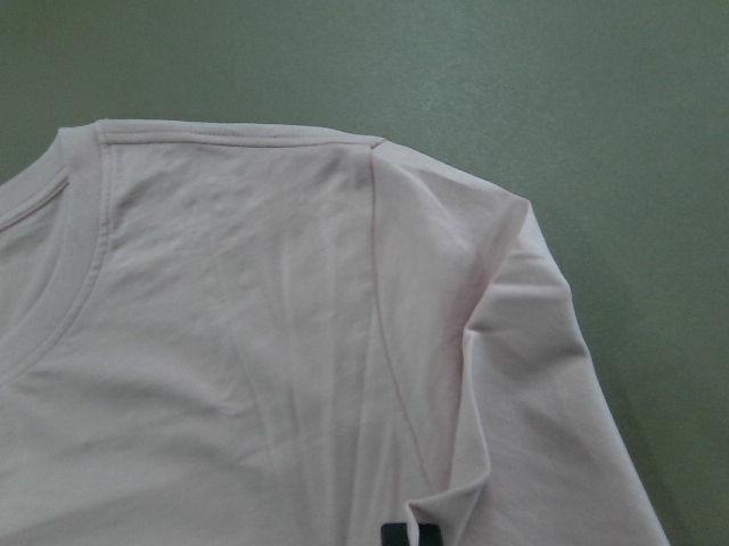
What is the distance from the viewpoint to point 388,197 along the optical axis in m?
0.212

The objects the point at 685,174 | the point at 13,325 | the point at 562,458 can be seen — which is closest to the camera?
the point at 562,458

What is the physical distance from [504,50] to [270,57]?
0.339 ft

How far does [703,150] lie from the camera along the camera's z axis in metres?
0.194

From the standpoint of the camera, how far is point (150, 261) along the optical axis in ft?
0.743

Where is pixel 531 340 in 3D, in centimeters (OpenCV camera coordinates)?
(5.6, 2.3, 17.7)

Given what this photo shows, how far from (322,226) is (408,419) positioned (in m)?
0.083

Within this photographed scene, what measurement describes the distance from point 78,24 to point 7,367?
173 millimetres

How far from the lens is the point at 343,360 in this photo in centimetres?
19.9

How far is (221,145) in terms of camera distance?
0.234 meters

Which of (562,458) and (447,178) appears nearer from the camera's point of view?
(562,458)

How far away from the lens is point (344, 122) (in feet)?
0.739

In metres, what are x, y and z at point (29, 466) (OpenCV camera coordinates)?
(-0.138, 0.080, 0.215)

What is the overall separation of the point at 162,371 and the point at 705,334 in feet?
0.663

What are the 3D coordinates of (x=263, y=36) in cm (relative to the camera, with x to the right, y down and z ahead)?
(-4.7, -10.9, 24.4)

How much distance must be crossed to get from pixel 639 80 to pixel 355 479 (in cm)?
18.6

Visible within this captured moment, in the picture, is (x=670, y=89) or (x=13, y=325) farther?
(x=13, y=325)

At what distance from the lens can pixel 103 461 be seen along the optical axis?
0.687 ft

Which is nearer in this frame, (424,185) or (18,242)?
(424,185)

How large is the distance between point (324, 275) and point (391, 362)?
0.044 m

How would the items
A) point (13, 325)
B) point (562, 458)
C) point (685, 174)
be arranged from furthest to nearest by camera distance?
point (13, 325) → point (685, 174) → point (562, 458)

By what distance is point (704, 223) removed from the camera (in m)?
0.188

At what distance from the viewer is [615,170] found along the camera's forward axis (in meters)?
0.198
